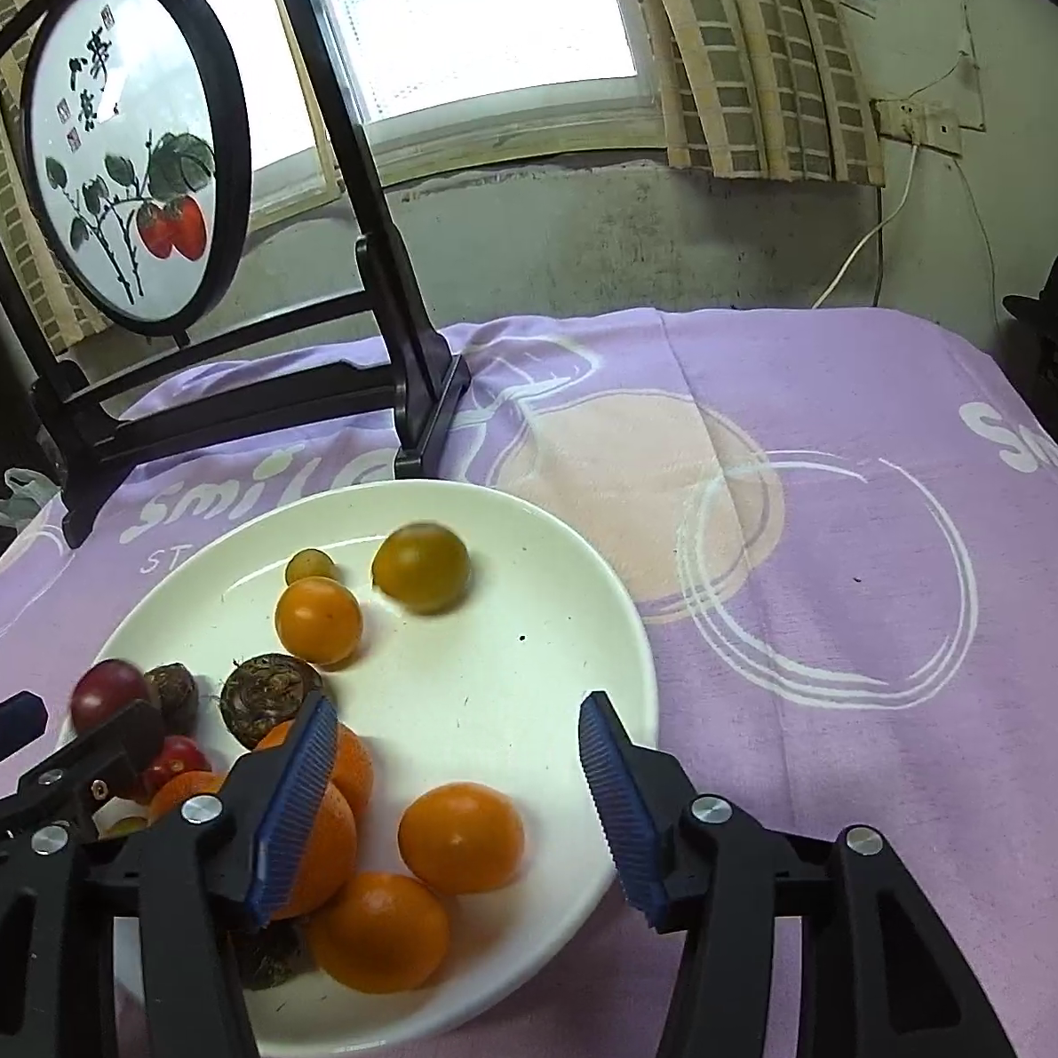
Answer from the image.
What depth does the camera see the dark red fruit seen at column 113, row 683 at?
Answer:
Approximately 173 mm
Measure the width of the small orange fruit seen at column 315, row 616 from the image.
Answer:
Approximately 38 mm
what is distance of the white plate seen at column 473, row 691 to the camera
Answer:
Approximately 207 mm
